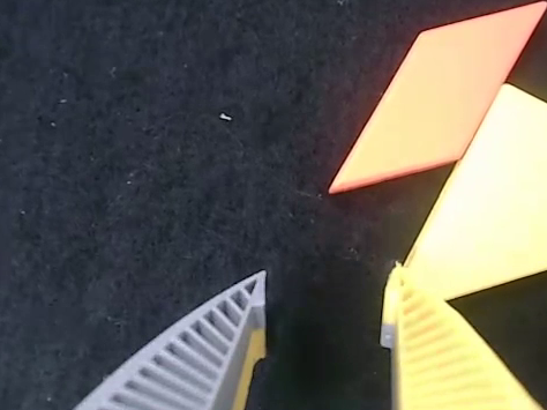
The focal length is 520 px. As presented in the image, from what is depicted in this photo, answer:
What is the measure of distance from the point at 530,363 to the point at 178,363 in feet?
0.30

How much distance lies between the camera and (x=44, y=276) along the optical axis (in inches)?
5.63

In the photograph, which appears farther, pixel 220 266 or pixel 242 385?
pixel 220 266

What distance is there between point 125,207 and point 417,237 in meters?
0.08

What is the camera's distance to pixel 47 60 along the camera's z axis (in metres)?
0.15

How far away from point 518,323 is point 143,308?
9.8cm

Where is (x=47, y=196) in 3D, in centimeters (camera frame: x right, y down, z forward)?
(-6.1, -0.2, 14.5)

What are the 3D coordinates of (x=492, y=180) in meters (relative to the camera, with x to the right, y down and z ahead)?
(0.056, -0.006, 0.133)

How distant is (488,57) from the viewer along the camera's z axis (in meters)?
0.14

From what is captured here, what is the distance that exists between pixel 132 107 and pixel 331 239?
6.6 cm

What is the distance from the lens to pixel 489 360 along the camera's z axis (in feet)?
0.31

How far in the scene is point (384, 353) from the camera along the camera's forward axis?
0.14 m

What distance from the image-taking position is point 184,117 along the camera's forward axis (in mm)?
145

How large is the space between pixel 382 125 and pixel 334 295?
0.05m

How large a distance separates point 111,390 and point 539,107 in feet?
0.39

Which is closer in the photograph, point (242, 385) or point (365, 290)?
point (242, 385)

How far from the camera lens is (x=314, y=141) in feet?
0.47

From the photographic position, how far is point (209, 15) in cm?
14.8

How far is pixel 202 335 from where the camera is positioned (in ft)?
0.35

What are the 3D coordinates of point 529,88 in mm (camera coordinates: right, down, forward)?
(70, -32, 141)

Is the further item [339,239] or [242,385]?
[339,239]
